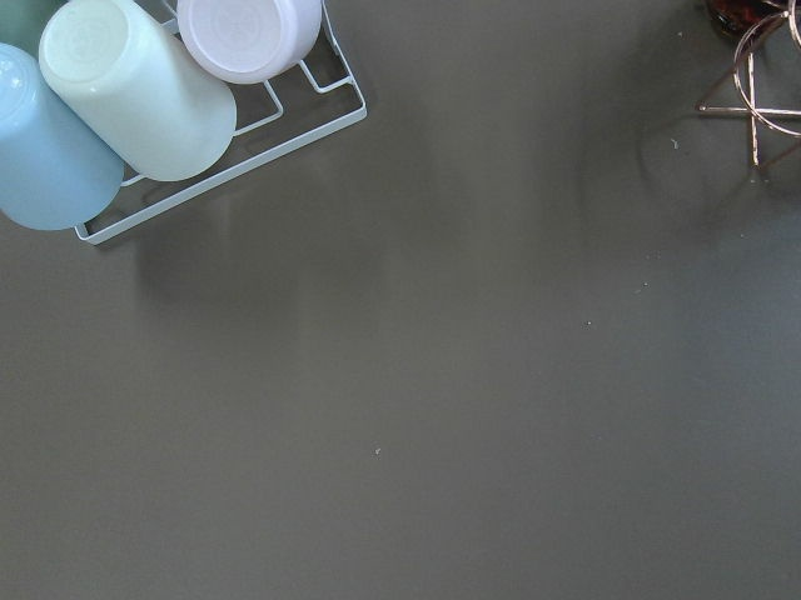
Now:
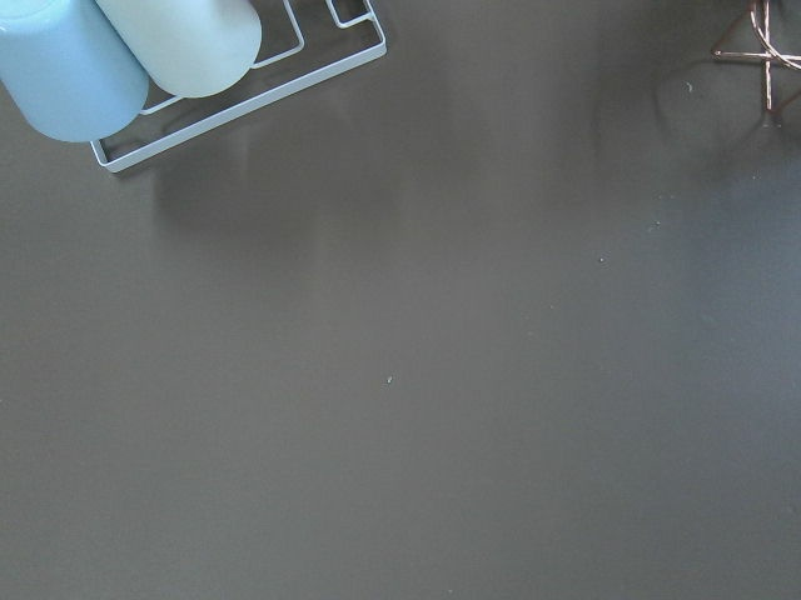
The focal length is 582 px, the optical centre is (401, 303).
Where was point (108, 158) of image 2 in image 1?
[89, 231]
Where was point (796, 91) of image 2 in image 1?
[787, 148]
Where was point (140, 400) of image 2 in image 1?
[126, 478]
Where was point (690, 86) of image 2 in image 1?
[675, 143]
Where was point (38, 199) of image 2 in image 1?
[19, 273]
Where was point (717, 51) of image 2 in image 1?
[702, 107]
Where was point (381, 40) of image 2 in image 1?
[361, 104]
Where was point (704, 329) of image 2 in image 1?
[695, 392]
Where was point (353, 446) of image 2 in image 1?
[342, 521]
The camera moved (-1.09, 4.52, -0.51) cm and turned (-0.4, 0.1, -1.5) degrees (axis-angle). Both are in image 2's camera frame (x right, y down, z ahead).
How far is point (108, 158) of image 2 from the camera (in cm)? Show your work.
Same point in image 1: (89, 231)
Lens distortion: small
Without the rotation = (89, 231) rotated by (0.4, -0.1, 1.5) degrees = (89, 219)
Shift in y = 219 - 158 = 61 px
Pixels from centre = 219 - 303 = -84 px
Depth = (focal length · move down - pixels from centre · move ahead) / shift = (582 · 4.52 - (-84) · (-0.51)) / 61 = (2630.64 - 42.84) / 61 = 2587.8 / 61 = 42.4 cm
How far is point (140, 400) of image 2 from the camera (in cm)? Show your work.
Same point in image 1: (126, 478)
Lens distortion: small
Without the rotation = (126, 478) rotated by (0.4, -0.1, 1.5) degrees = (121, 466)
Shift in y = 466 - 400 = 66 px
Pixels from centre = 466 - 303 = 163 px
Depth = (focal length · move down - pixels from centre · move ahead) / shift = (582 · 4.52 - 163 · (-0.51)) / 66 = (2630.64 - (-83.13)) / 66 = 2713.77 / 66 = 41.1 cm
